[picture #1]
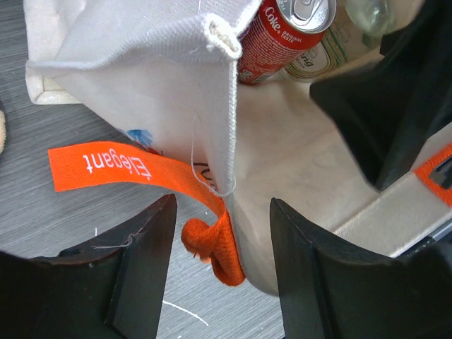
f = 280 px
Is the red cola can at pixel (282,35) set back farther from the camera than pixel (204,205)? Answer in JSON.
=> {"value": false}
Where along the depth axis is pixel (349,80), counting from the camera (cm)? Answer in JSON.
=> {"value_cm": 13.4}
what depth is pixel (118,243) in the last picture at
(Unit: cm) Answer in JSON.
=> {"value_cm": 8.3}
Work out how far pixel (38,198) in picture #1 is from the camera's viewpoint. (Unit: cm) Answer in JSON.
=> {"value_cm": 24.1}
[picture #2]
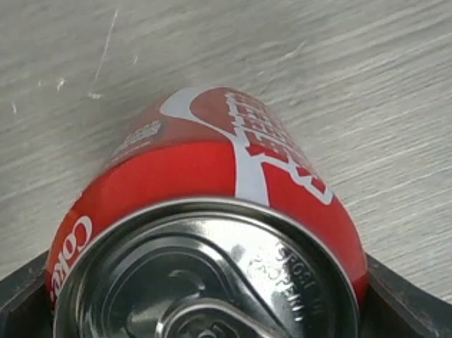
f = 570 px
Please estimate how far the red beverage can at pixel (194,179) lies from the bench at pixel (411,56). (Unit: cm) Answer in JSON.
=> {"value_cm": 22.1}
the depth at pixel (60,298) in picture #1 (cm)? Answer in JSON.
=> {"value_cm": 5.2}
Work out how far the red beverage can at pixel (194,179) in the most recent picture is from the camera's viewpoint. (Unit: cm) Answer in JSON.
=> {"value_cm": 10.6}
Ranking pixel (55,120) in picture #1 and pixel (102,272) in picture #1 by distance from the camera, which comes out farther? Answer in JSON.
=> {"value": "pixel (55,120) in picture #1"}
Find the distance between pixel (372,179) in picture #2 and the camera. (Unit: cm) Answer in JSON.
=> {"value_cm": 29.6}
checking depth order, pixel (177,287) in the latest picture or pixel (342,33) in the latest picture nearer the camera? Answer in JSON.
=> {"value": "pixel (177,287) in the latest picture"}
